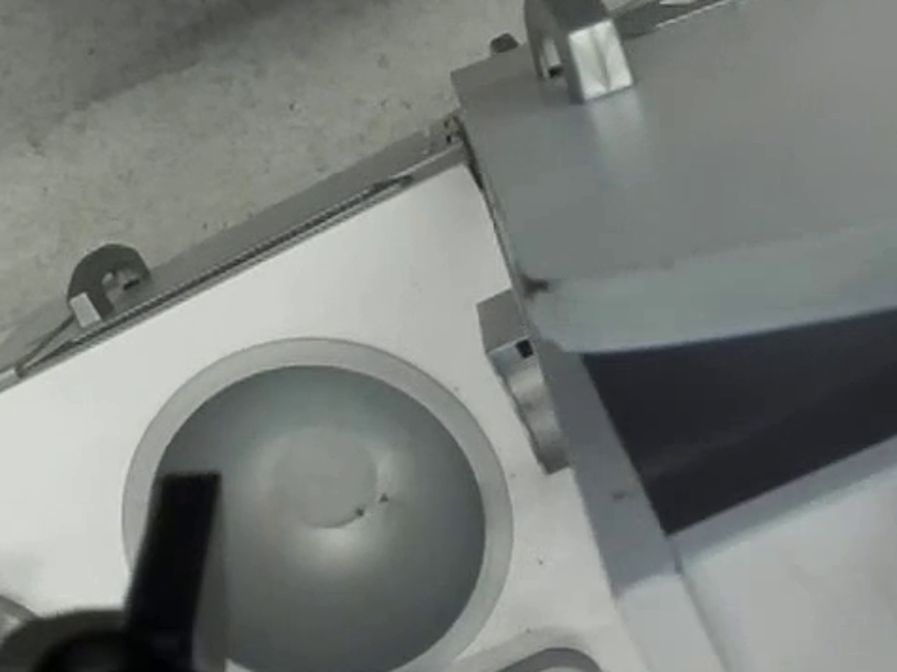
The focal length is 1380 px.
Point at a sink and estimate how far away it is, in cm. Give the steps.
Location: (358, 541)
Edges: (207, 372), (442, 669)
Size in the image = sqrt((442 - 207)**2 + (669 - 372)**2) = 379 px
True size ~ 17.3 cm
Depth = focal length * true size / size in the image = 1380 * 17.3 / 379 = 63.0 cm
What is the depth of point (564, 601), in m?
0.62
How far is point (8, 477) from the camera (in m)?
0.61
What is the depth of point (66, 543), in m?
0.62
